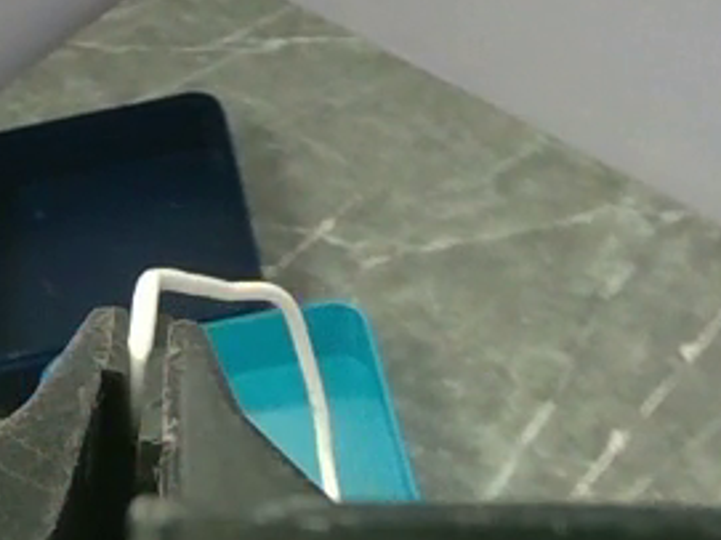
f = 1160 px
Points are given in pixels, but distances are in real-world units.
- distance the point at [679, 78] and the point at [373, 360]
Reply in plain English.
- Somewhere around 24.2 cm.
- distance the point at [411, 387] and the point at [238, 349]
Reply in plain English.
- Somewhere around 10.1 cm.
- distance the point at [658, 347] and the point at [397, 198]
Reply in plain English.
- Somewhere around 18.5 cm.
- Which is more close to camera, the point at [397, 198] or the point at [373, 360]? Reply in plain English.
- the point at [373, 360]
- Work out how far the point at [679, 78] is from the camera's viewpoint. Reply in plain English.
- Around 69.0 cm.
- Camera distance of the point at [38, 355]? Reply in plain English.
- 63.5 cm from the camera.
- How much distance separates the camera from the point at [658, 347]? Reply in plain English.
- It's about 68.9 cm away.
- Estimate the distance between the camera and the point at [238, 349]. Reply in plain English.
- It's 66.4 cm away.
